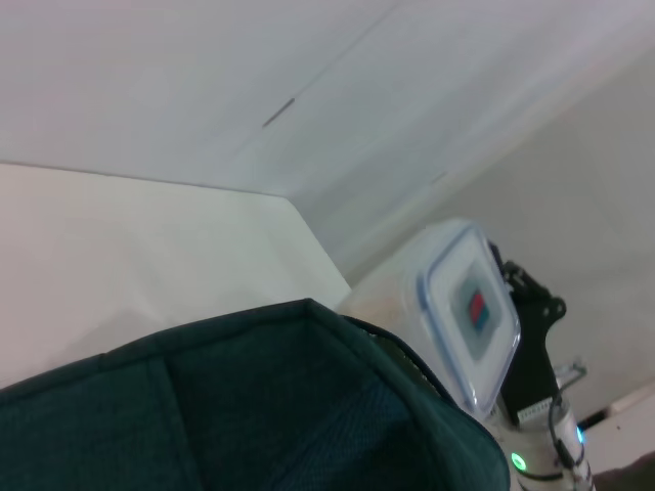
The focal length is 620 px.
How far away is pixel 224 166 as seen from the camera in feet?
2.22

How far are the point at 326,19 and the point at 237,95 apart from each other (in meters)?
0.10

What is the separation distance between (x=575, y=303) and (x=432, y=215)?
1.333 ft

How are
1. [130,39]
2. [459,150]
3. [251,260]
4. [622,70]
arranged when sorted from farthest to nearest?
[622,70] > [459,150] > [251,260] > [130,39]

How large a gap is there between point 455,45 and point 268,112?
260 mm

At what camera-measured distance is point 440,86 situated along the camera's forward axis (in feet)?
2.71

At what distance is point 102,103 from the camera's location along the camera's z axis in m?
0.47

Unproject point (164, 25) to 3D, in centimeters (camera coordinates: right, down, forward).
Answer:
(-10.7, -15.3, 42.9)

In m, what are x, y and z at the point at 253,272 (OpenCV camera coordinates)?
(-0.074, 0.026, 0.683)

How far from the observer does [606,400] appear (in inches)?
61.09

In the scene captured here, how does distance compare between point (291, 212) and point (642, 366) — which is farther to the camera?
point (642, 366)

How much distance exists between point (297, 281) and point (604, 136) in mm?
1027

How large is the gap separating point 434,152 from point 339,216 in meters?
0.20

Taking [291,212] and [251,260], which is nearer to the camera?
[251,260]

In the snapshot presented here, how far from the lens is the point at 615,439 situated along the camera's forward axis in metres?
1.57

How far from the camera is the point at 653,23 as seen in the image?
3.867 feet

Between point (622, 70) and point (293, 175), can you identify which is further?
point (622, 70)

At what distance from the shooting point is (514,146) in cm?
149.6

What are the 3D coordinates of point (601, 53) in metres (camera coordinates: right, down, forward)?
(0.517, -0.361, 1.162)

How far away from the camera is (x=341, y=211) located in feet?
3.67

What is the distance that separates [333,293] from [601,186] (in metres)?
0.93

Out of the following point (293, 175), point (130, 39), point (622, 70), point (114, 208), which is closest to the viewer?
point (130, 39)

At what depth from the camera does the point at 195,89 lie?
517mm
